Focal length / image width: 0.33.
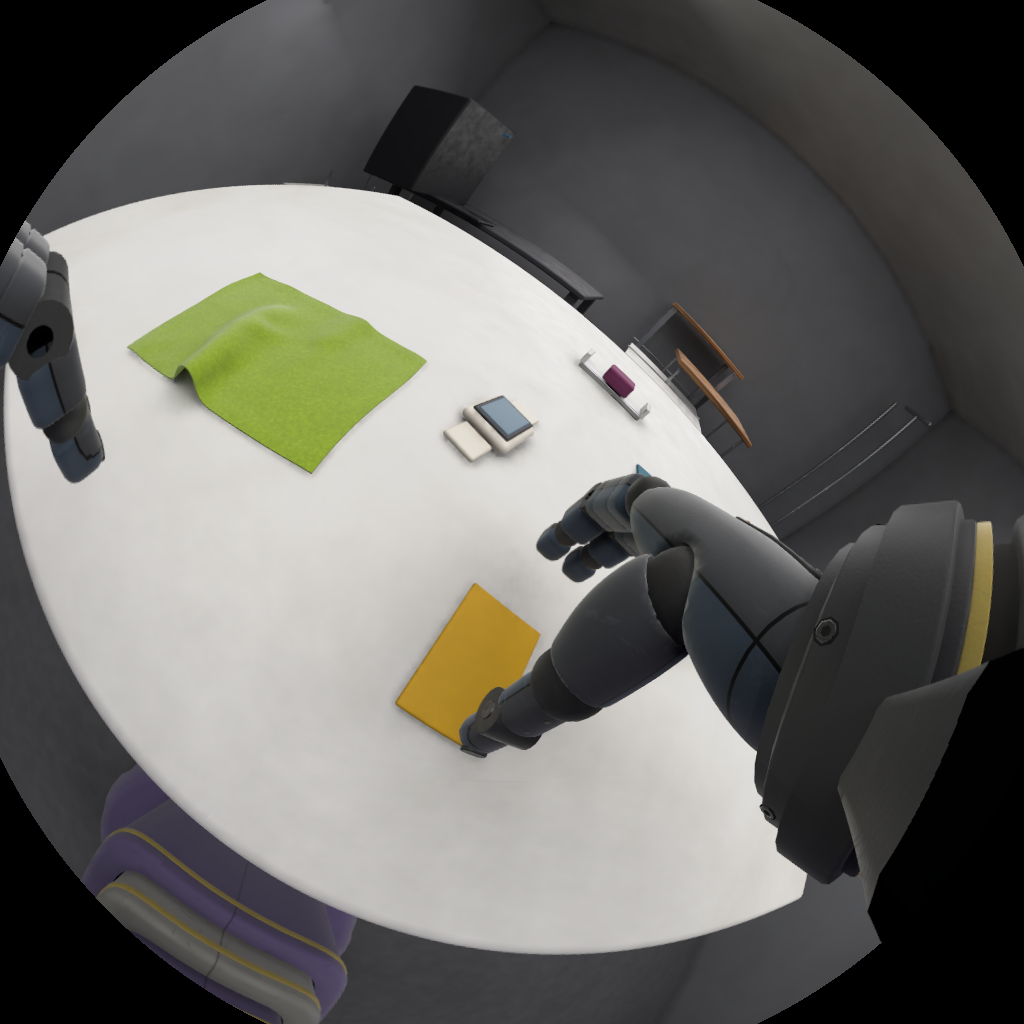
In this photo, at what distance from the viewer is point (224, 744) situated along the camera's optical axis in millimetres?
80

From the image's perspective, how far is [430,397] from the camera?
0.259m

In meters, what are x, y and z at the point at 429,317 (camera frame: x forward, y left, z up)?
(0.331, 0.092, 0.216)

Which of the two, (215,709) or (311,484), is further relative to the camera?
(311,484)

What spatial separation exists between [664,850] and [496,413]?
14.75 inches

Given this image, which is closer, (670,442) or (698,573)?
(698,573)

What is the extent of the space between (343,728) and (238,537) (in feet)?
0.333

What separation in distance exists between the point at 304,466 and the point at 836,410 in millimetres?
2991

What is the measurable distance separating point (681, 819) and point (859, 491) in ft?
10.431

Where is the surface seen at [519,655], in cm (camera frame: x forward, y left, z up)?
(18.1, -0.4, -8.1)

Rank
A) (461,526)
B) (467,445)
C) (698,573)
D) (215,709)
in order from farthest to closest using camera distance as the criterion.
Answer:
(467,445) → (461,526) → (215,709) → (698,573)

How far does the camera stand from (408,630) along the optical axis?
0.518 ft

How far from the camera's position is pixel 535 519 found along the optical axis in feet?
0.828

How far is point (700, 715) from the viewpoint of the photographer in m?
0.242

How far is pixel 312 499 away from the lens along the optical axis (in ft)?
0.532

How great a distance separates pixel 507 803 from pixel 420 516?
169mm

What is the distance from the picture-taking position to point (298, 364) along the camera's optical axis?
197 millimetres

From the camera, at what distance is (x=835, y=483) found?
1.542 meters

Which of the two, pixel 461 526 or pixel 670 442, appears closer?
pixel 461 526

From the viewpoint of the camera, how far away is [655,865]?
13.5 cm

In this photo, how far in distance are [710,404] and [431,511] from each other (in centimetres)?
254.5

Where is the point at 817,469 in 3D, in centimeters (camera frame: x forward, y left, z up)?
(178.4, -223.2, 31.0)

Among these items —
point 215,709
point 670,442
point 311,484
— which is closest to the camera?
point 215,709
